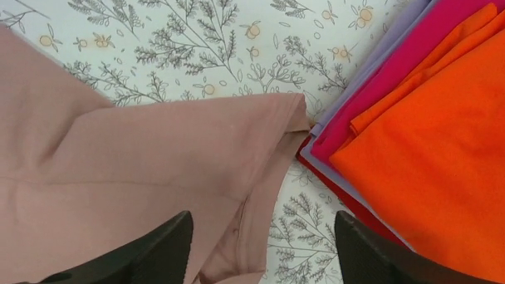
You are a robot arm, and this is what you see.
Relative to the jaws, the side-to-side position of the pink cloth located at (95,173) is 13.4 cm to the left.
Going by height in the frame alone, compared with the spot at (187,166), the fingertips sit lower.
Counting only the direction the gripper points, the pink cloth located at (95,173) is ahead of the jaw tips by 8.5 cm.
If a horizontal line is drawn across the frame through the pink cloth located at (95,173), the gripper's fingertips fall below it.
